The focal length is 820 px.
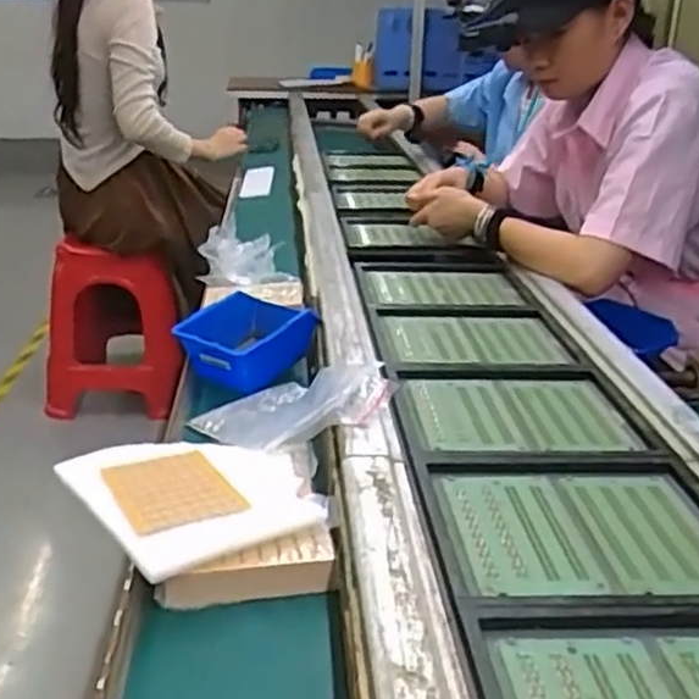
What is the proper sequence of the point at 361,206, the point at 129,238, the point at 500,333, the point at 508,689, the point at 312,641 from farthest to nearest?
the point at 129,238 > the point at 361,206 > the point at 500,333 > the point at 312,641 > the point at 508,689

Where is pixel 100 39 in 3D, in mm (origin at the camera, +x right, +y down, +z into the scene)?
(-542, -675, 1756)

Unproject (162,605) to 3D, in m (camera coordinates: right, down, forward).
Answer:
(-0.129, 0.177, 0.569)

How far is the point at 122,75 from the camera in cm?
175.3

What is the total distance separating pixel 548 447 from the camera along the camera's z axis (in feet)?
2.263

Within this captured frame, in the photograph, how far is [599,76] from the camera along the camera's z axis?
45.83 inches

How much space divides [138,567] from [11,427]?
1.690m

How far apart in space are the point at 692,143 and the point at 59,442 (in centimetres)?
160.1

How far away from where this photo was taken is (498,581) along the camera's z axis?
1.748ft

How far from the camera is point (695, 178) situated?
1.053 meters

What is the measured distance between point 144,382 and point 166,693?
1.568 meters

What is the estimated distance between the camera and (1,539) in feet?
6.186

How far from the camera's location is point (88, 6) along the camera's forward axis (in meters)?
1.770

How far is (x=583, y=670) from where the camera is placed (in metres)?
0.469

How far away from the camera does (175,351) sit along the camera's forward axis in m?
2.046

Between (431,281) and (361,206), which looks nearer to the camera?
(431,281)

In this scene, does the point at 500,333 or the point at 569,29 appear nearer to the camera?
the point at 500,333

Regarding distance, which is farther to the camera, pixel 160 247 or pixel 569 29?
pixel 160 247

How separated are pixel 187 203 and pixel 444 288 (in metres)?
1.114

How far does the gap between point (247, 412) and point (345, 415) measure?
157 mm

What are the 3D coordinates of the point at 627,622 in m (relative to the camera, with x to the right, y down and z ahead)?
(0.166, 0.164, 0.501)

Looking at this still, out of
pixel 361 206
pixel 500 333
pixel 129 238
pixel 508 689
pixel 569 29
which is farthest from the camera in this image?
pixel 129 238

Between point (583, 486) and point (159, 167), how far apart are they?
1.553 meters
